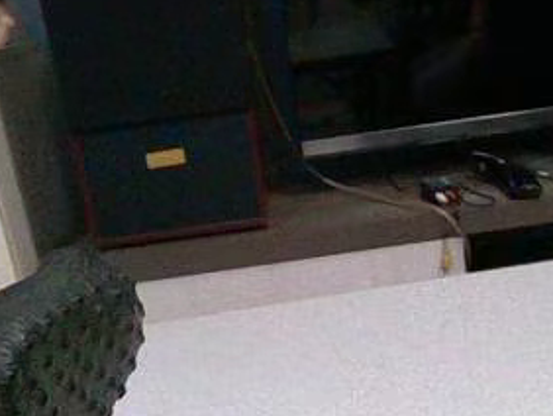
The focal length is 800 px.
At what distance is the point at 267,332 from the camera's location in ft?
1.565

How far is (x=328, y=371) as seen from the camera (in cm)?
41.7

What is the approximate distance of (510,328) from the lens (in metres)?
0.428

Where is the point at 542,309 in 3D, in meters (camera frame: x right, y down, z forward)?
(0.154, 0.059, 0.446)

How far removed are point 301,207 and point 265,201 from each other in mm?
73

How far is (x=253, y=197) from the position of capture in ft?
3.350

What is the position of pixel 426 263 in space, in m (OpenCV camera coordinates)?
(0.193, 0.072, 0.998)

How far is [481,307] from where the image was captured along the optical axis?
0.463 m

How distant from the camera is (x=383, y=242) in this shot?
99.6 cm

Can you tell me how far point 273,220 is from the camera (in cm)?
105.2

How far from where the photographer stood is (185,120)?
100.1cm

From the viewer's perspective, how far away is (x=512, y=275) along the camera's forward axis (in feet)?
1.634

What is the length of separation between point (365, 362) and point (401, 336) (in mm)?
33

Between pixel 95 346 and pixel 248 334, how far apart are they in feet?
1.287

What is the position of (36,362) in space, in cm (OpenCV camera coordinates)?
(-2.3, 1.5, 7.6)

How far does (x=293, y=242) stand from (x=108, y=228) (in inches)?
9.49
